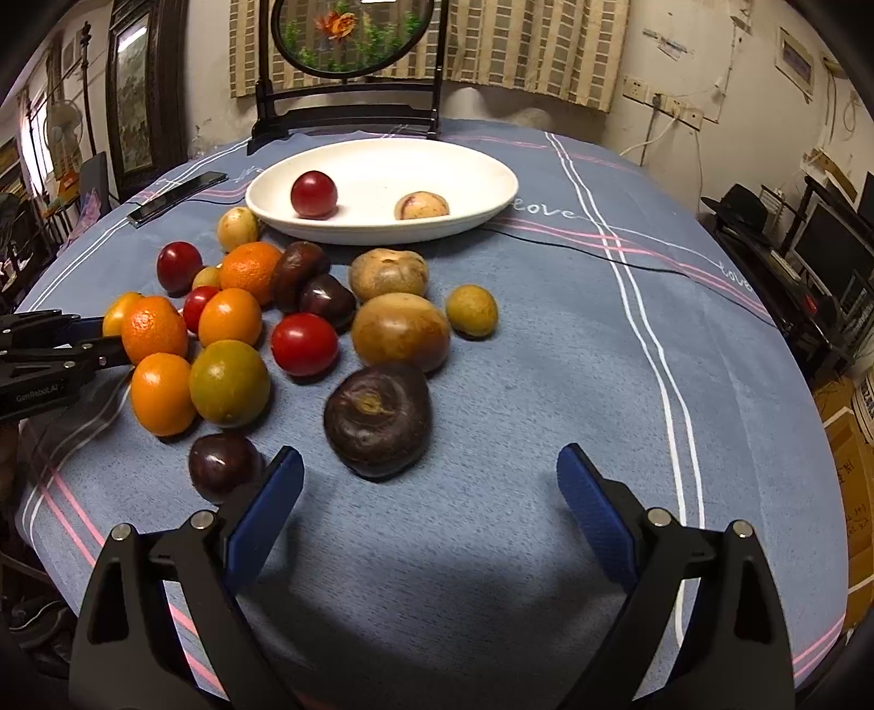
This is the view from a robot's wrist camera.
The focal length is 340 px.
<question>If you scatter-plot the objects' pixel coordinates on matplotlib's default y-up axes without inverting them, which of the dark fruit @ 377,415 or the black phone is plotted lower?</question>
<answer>the black phone</answer>
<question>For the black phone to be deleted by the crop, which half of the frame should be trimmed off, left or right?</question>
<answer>left</answer>
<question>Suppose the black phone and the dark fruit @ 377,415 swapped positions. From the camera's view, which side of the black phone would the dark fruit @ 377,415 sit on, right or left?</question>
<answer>left</answer>
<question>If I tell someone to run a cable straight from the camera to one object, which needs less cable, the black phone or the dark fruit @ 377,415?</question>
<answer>the dark fruit</answer>
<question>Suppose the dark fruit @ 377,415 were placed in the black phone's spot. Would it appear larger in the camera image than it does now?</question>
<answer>no</answer>
